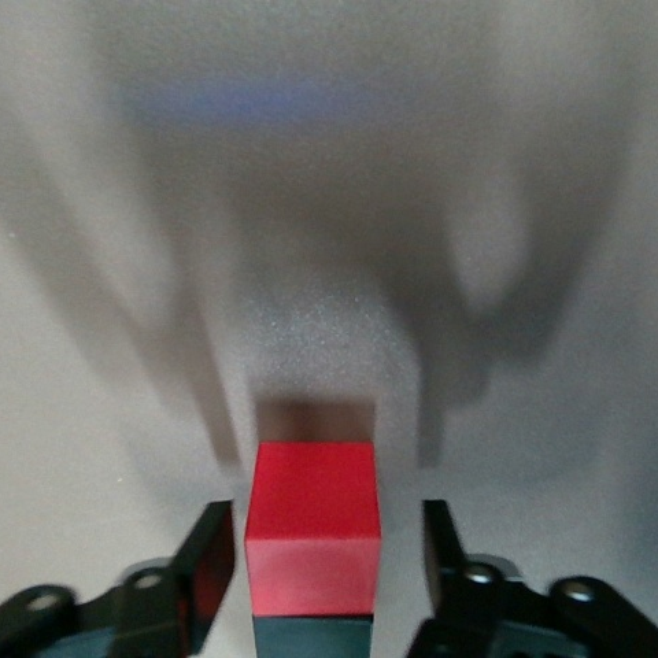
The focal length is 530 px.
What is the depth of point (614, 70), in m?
0.12
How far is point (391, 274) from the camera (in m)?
0.14
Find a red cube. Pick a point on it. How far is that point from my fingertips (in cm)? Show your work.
Where the fingertips would meet: at (327, 524), depth ≈ 16.4 cm
Red cube: at (311, 540), depth ≈ 13.1 cm
Ahead = object depth - fingertip depth = 13.1 - 16.4 = -3.3 cm
Right of the fingertips ≈ -0.2 cm
Down from the fingertips ≈ -0.8 cm
Straight-line distance = √(ahead² + right² + down²) = √((-3.3)² + (-0.2)² + (-0.8)²) = 3.4 cm
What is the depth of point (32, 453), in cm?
16.9
